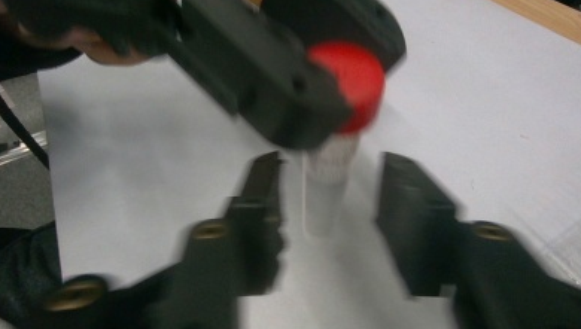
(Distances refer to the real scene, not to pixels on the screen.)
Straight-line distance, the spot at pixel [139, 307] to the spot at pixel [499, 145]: 27.8cm.
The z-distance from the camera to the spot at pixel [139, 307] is 6.7cm.
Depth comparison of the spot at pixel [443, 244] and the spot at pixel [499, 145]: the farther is the spot at pixel [499, 145].
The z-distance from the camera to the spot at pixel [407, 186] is 8.6cm.
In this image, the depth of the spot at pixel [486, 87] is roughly 29.5cm.
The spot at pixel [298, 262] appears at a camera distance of 21.4cm.
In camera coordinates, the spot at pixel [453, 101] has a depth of 28.8cm.
